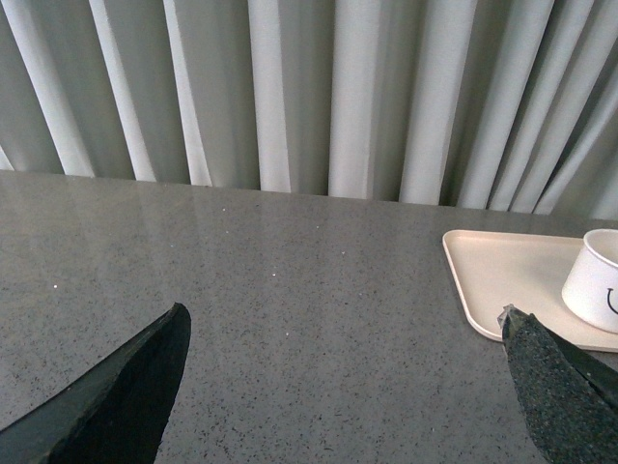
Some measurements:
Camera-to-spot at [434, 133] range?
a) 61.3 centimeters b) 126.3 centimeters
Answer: a)
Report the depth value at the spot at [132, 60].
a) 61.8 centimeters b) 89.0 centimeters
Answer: a)
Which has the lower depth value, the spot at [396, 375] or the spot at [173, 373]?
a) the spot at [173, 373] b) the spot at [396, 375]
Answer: a)
